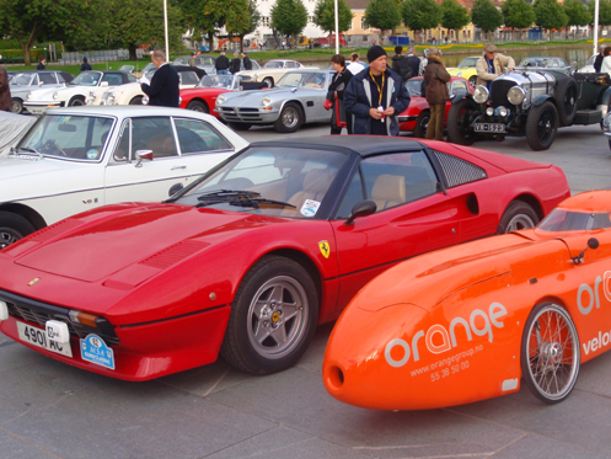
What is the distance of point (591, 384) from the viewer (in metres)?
3.84

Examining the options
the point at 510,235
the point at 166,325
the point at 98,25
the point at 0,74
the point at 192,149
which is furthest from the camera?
the point at 98,25

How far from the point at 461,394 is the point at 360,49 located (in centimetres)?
7406

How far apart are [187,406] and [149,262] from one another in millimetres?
792

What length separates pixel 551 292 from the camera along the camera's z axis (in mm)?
3552

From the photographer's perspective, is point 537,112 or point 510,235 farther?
point 537,112

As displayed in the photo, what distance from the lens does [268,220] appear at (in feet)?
14.0

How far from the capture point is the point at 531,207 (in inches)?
224

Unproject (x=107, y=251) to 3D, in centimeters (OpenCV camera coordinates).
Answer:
(-114, 13, 401)

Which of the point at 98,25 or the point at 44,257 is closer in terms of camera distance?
the point at 44,257

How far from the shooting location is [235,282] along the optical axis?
3.77 m

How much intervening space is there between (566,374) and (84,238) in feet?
9.45

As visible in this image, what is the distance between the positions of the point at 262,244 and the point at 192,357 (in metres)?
0.74

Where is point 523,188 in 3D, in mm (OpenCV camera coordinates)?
(1733, -323, 5564)

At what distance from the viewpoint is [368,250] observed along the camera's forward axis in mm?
4496

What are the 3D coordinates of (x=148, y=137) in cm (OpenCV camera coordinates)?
(-154, -90, 682)

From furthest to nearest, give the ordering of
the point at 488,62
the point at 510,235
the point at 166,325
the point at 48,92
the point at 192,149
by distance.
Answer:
the point at 48,92, the point at 488,62, the point at 192,149, the point at 510,235, the point at 166,325

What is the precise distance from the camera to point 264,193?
4.75 metres

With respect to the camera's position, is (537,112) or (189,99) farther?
(189,99)

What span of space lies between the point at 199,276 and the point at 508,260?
5.26ft

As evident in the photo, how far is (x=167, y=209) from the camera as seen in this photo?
467cm

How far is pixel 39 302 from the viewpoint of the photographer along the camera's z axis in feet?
12.3

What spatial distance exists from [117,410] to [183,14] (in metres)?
79.5
